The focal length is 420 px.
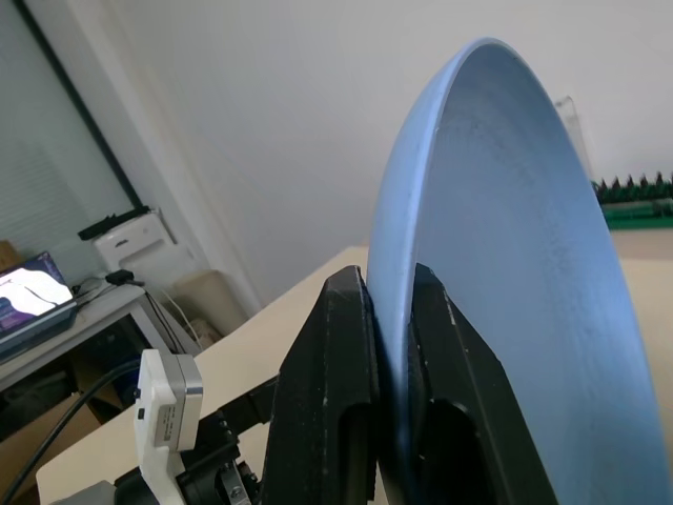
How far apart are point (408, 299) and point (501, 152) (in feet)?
0.391

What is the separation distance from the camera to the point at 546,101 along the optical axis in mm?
166

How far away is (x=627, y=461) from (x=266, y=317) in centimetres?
56.1

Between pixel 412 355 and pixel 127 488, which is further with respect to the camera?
pixel 127 488

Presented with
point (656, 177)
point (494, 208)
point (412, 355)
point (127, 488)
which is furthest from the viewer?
point (656, 177)

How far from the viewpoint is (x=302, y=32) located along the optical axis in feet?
2.728

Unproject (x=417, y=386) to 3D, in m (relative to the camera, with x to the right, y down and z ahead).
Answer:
(0.013, 0.020, 0.061)

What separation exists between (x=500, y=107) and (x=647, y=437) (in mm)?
153

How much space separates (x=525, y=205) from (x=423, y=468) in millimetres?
150

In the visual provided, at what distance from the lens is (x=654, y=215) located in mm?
477

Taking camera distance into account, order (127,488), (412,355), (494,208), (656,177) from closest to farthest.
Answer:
(412,355) → (494,208) → (127,488) → (656,177)

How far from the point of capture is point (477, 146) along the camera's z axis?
0.151 m

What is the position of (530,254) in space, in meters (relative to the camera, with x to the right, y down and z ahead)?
(0.089, 0.001, 0.185)

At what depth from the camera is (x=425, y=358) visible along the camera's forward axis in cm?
6.2

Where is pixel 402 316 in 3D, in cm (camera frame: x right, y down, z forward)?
(1.2, 1.0, 6.8)

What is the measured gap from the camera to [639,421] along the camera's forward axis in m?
0.178

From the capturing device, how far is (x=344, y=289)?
0.074 metres

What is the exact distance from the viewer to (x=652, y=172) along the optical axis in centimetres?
55.5

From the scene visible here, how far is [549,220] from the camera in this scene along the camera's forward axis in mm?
192

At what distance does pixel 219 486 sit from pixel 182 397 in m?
0.053

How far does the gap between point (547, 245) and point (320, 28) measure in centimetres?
76.0

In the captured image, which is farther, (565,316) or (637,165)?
(637,165)
